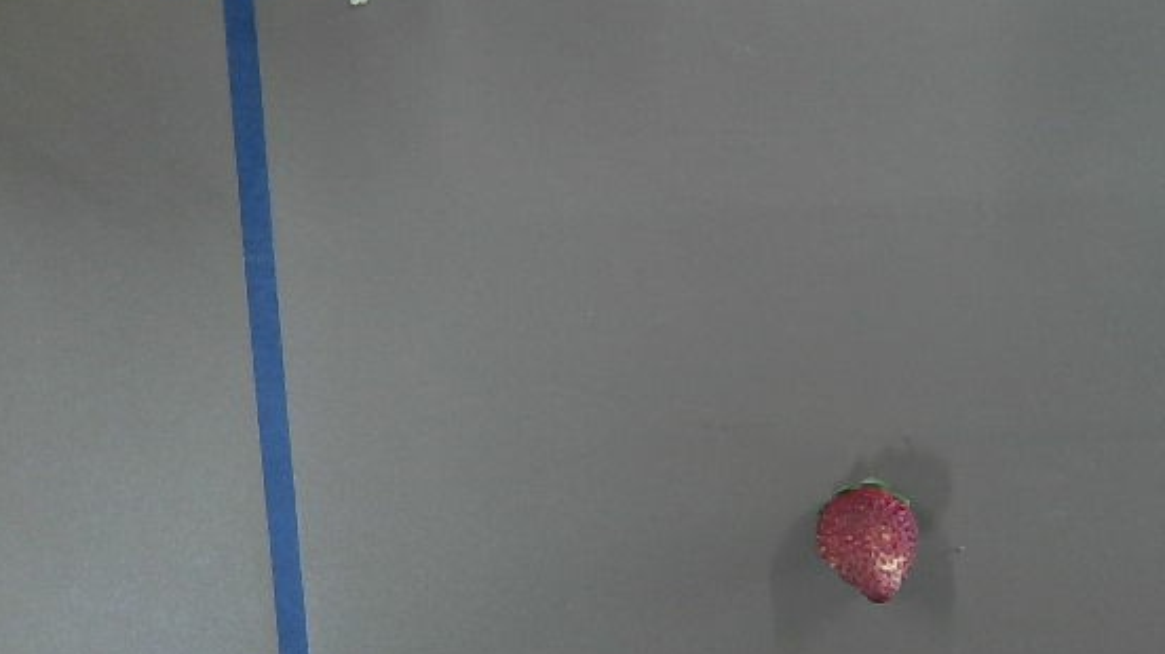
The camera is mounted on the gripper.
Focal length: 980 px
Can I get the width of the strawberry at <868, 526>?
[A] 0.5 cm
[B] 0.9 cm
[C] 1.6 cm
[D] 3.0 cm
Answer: D
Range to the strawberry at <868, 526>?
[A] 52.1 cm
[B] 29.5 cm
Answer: B
